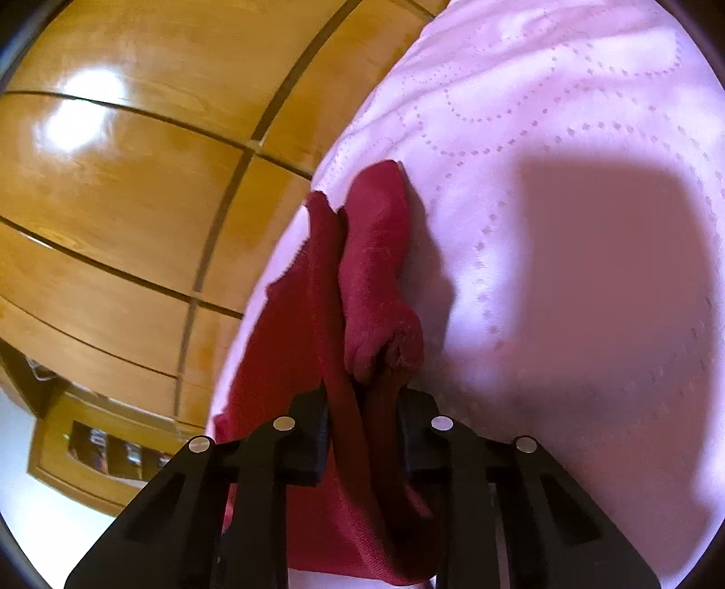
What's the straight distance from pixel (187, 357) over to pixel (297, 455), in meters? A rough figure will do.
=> I get 0.82 m.
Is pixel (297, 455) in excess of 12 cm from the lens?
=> no
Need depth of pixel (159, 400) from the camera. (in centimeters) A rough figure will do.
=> It's roughly 83 cm from the lens.
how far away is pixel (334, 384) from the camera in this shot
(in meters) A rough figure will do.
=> Roughly 0.10 m.
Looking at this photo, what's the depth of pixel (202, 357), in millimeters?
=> 720 mm, roughly.
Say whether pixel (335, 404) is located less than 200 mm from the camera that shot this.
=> yes
